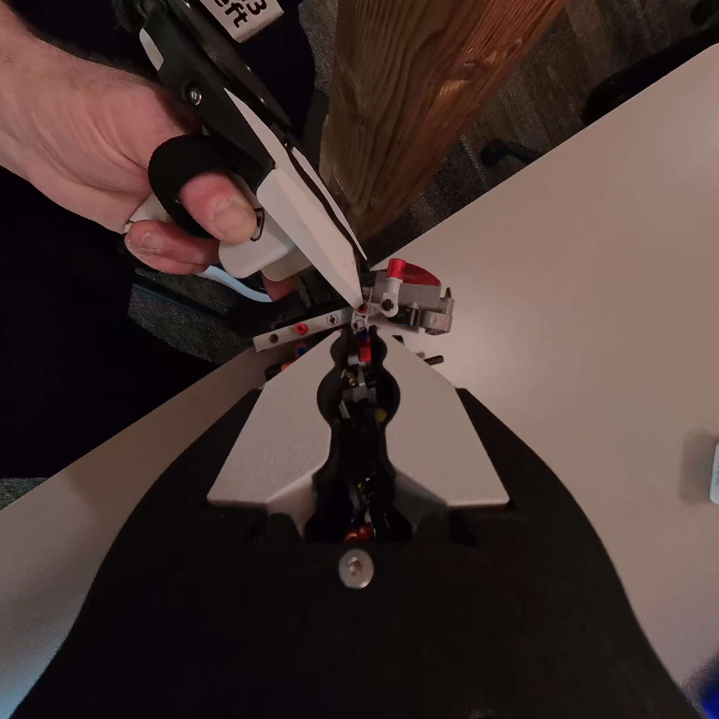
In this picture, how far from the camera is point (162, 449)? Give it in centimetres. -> Maybe 16.8 cm.
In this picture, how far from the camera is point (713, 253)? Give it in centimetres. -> Maybe 21.2 cm.
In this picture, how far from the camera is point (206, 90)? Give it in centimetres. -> Maybe 11.2 cm.
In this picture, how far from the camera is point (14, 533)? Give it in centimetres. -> Maybe 16.1 cm.
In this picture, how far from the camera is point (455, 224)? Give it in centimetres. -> Maybe 18.1 cm.
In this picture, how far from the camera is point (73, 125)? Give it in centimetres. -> Maybe 12.7 cm.
